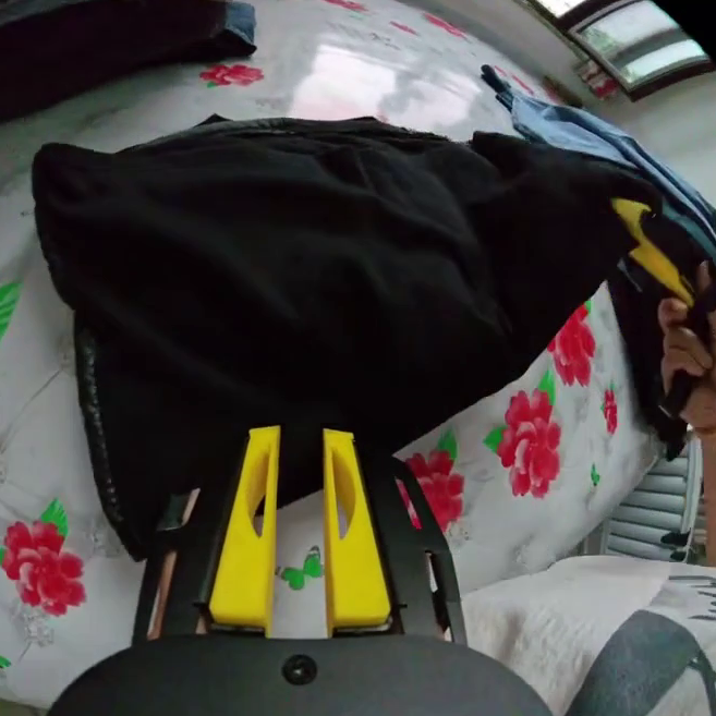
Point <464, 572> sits 266 millimeters from the camera.
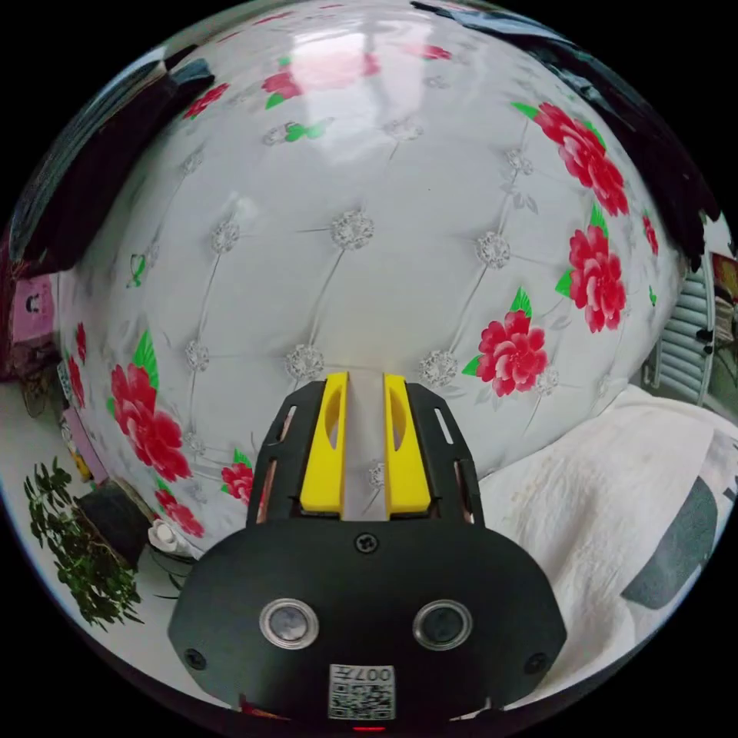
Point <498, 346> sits 189 millimeters from the camera.
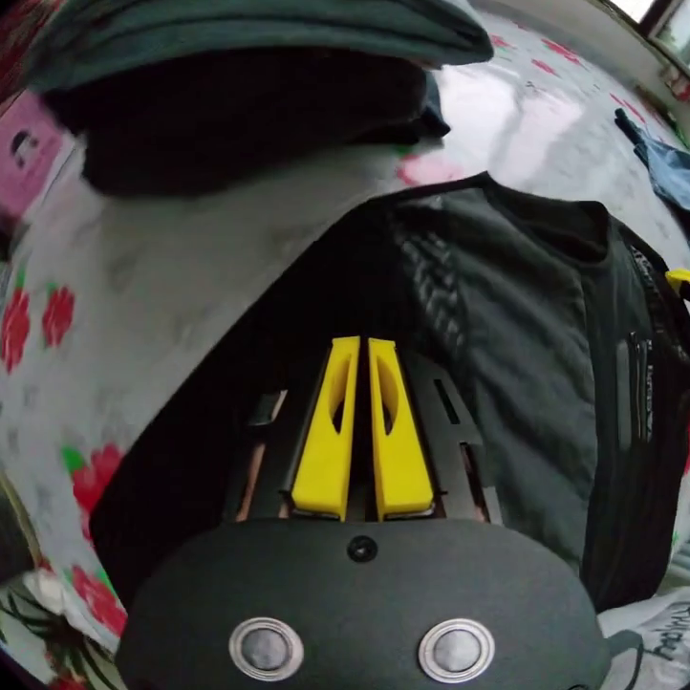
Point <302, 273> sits 273 millimeters from the camera.
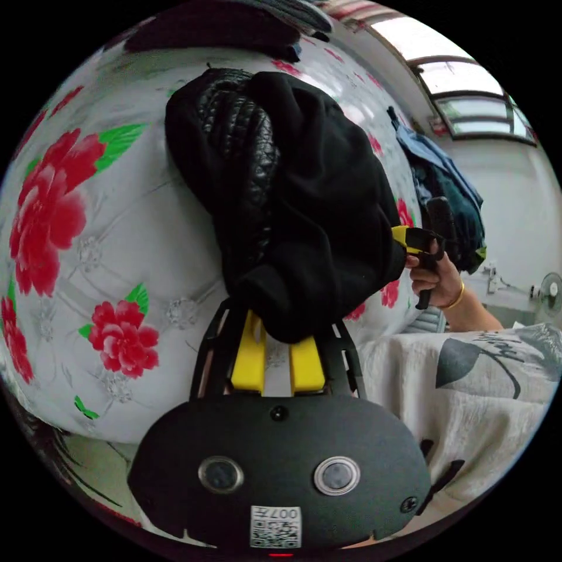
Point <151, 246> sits 130 millimeters from the camera.
